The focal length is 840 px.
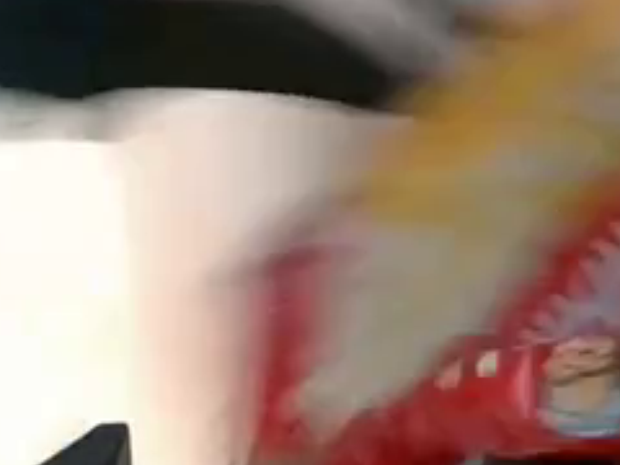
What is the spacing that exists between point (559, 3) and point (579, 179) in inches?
1.31

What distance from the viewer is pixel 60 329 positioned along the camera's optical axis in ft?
0.763

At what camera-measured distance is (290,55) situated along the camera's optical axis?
139 mm

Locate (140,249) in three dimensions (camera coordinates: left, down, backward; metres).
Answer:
(0.044, 0.004, -0.214)

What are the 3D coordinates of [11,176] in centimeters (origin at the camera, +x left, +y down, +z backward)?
(9.6, -1.8, -26.6)

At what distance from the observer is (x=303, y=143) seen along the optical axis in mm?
183

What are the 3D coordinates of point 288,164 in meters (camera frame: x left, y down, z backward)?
(0.005, -0.015, -0.185)

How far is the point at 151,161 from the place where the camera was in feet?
0.716

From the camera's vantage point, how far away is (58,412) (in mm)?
226

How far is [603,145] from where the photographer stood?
0.136 meters

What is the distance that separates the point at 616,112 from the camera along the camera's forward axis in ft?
0.448

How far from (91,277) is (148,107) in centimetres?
4.9

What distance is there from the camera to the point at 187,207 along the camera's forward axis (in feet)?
0.674

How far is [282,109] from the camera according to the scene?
0.190m
